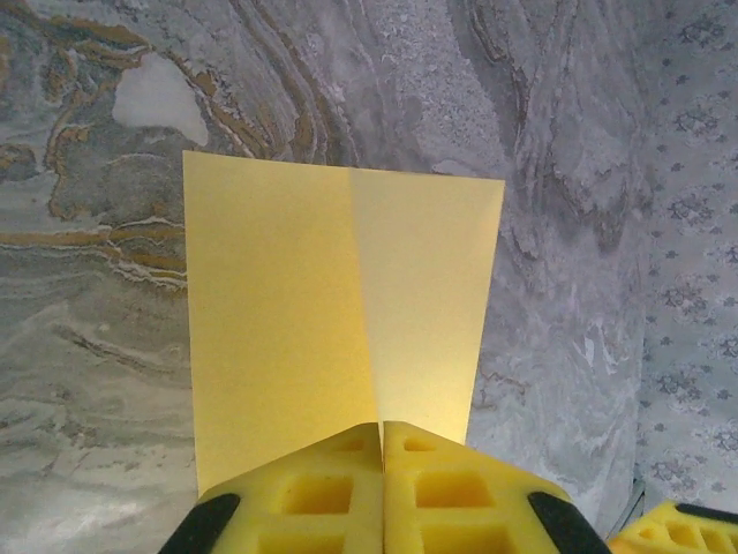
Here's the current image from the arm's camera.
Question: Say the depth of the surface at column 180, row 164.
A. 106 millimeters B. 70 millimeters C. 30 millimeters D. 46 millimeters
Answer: A

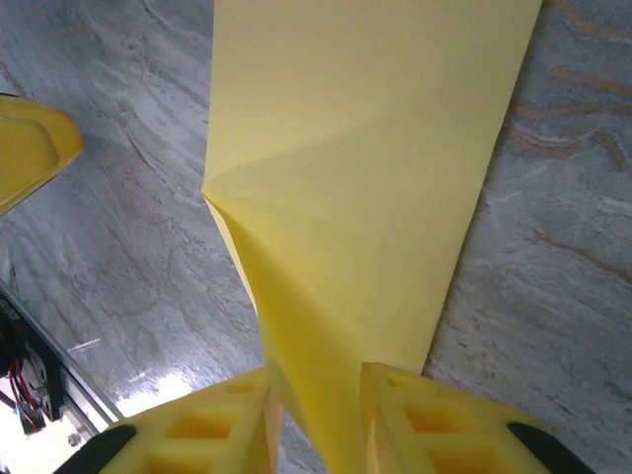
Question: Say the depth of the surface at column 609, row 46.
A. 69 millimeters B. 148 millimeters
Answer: A

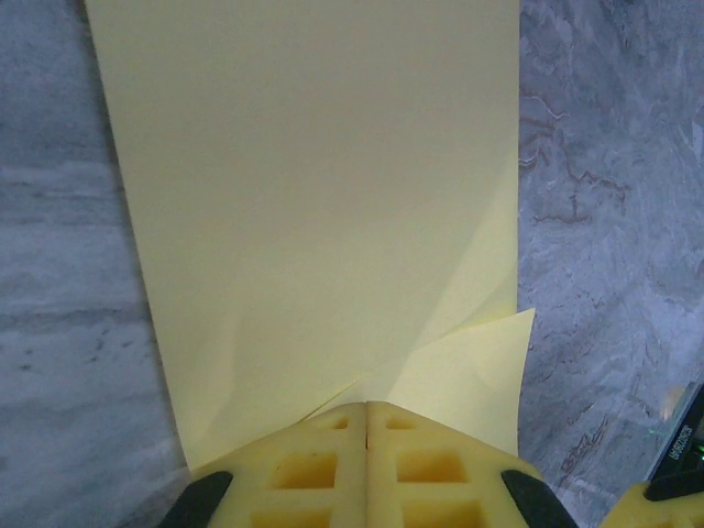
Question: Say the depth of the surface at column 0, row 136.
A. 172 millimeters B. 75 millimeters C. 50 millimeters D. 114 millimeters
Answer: C

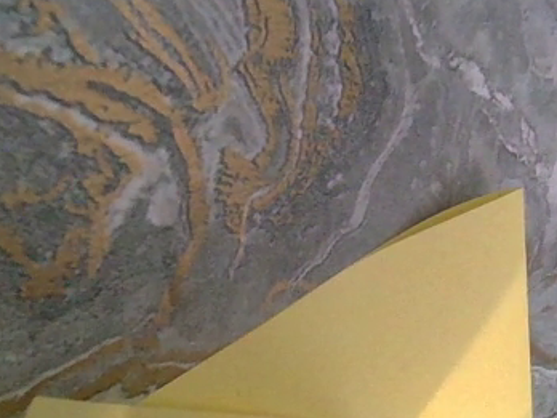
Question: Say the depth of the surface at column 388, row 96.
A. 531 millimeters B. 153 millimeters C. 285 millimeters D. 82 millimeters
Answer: D

